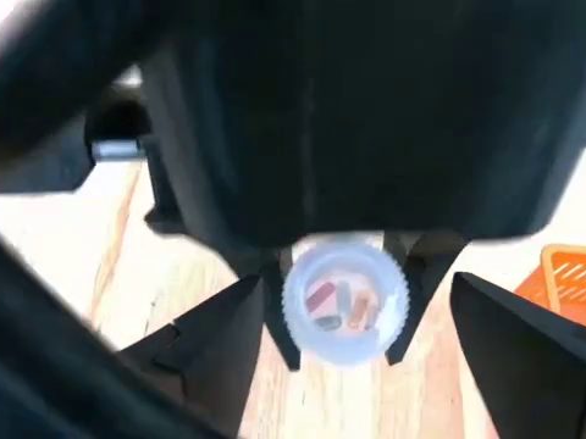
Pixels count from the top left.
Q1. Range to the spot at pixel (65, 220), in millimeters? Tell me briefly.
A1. The spot at pixel (65, 220) sits 224 mm from the camera.

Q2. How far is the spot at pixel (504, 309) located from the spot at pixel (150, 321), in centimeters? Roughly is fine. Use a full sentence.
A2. The segment joining the spot at pixel (504, 309) and the spot at pixel (150, 321) has a length of 17 cm.

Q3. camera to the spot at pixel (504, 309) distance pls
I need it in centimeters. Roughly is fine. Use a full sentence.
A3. The z-distance from the camera to the spot at pixel (504, 309) is 8 cm.

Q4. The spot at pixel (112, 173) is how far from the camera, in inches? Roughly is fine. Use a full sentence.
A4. The spot at pixel (112, 173) lies at roughly 9 in from the camera.

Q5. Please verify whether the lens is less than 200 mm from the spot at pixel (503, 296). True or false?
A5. true

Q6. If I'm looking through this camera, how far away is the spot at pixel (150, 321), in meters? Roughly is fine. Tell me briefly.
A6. The depth of the spot at pixel (150, 321) is 0.20 m.

